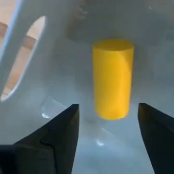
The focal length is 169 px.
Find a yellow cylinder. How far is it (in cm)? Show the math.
Position in the image: (112, 78)
Edges: (113, 38), (113, 120)
Apparent span = 120 - 38 = 82 px
True span ≈ 6.6 cm
Depth = focal length · true span / apparent span = 169 · 6.6 / 82 = 13.6 cm
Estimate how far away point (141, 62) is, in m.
0.14
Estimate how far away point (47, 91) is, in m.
0.17
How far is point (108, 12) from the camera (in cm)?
12.8
